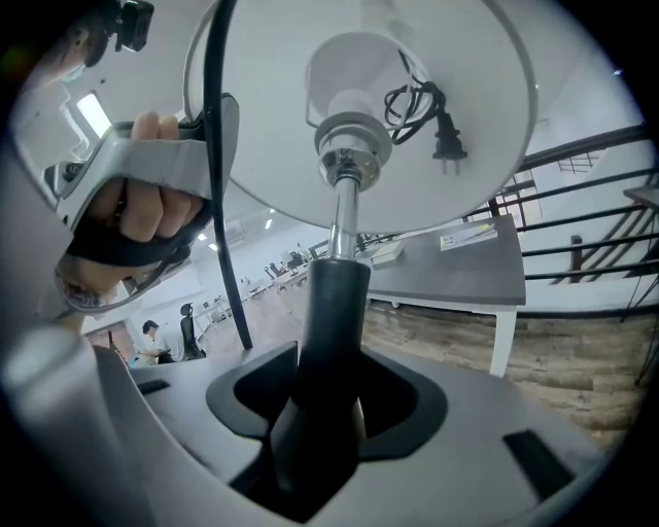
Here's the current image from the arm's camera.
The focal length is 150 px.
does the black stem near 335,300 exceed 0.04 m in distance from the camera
yes
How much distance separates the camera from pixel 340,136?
~0.10 m
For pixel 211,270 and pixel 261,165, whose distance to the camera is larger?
pixel 211,270
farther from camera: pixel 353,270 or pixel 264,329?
pixel 264,329
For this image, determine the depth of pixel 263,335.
~2.57 m
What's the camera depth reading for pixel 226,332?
~3.25 m
